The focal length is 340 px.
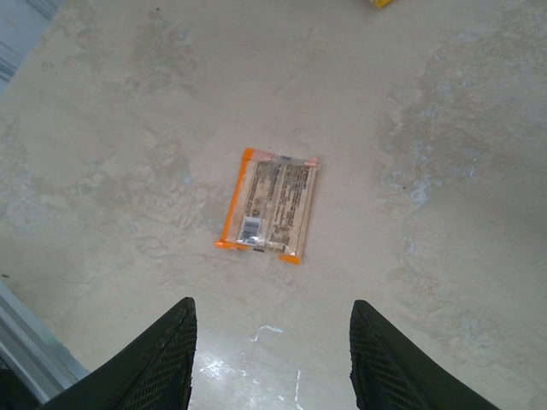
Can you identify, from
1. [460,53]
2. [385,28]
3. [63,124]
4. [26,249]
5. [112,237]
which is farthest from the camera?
[63,124]

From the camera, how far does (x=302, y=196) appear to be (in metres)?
0.294

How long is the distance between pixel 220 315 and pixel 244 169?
0.136 metres

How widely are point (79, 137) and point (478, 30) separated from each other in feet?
1.430

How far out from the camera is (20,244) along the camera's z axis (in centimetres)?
39.1

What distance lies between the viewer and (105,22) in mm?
439

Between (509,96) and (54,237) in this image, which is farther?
(54,237)

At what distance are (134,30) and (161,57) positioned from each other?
0.067m

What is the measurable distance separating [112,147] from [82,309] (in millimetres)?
180

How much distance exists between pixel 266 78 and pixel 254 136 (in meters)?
0.065

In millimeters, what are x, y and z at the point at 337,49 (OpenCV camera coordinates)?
(65, -152, 333)

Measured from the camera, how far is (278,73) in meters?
0.346

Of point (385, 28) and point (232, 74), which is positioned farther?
point (232, 74)

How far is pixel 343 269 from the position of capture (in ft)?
0.930

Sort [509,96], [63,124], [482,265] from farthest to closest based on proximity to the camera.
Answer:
[63,124] → [509,96] → [482,265]

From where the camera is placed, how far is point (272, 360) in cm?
28.2

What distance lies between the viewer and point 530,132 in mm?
267

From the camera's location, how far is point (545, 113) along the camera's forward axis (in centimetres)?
26.7

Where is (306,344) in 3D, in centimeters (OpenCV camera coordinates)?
(2.9, 11.7, 27.8)

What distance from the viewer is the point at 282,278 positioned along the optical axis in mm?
296

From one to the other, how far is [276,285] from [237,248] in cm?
4.8

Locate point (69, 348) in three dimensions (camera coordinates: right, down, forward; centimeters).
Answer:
(-20.6, 14.8, 34.1)

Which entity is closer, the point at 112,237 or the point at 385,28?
the point at 385,28
